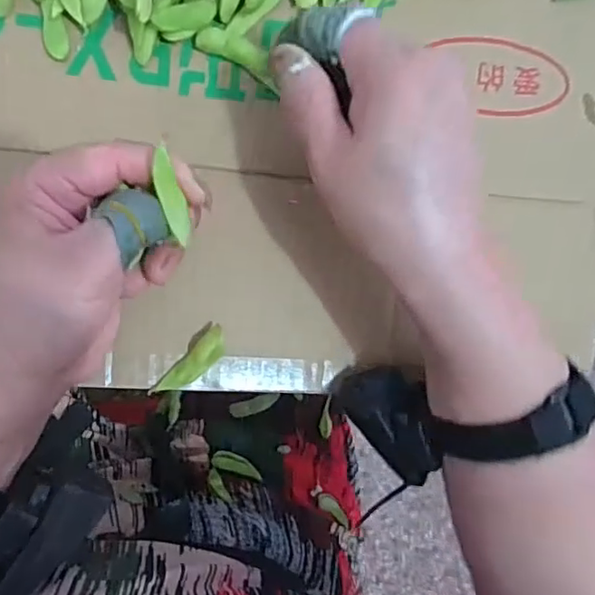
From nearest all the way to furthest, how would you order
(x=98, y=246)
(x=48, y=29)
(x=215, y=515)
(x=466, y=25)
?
(x=98, y=246) → (x=48, y=29) → (x=466, y=25) → (x=215, y=515)

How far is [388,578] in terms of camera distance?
1.10 metres

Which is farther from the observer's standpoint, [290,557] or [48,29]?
[290,557]

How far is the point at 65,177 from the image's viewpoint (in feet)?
0.75

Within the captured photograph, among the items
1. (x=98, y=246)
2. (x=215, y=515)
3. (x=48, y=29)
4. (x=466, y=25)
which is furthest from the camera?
(x=215, y=515)

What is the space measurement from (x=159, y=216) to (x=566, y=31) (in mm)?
276

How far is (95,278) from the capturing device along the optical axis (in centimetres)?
21.8

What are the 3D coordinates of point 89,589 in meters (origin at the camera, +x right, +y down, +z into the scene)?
(-0.108, 0.152, 0.279)

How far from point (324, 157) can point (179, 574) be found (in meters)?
0.24

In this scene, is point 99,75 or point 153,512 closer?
point 99,75

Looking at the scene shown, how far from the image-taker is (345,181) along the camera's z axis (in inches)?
10.35

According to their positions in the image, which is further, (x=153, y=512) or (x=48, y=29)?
(x=153, y=512)

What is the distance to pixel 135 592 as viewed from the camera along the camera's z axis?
0.937 ft

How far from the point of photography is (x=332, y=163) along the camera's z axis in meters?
0.26

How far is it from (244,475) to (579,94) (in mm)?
358

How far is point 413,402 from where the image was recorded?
309 millimetres

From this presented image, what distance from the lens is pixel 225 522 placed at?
1.359 ft

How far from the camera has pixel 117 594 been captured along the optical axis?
10.92 inches

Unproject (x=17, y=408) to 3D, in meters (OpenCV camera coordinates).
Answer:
(-0.116, 0.046, 0.225)

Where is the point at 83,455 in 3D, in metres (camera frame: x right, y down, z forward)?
(-0.190, 0.141, 0.487)

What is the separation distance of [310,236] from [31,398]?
169mm

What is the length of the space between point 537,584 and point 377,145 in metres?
0.23

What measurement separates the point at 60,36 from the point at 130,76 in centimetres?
3.8
